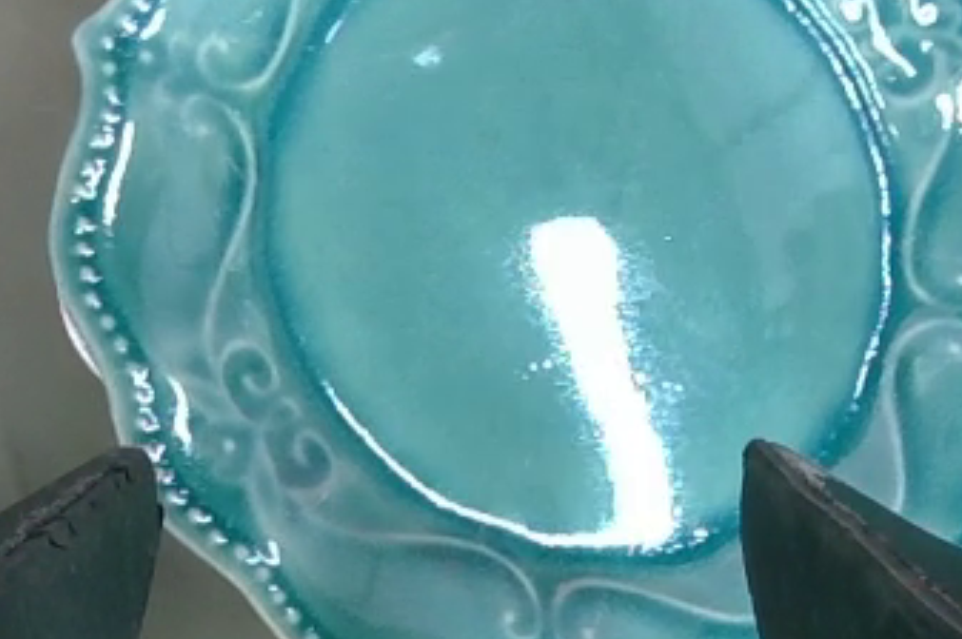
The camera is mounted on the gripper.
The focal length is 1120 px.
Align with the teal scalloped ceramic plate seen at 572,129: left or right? Going by the photo, right.
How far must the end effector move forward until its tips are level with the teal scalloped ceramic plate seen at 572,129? Roughly 0.095 meters.
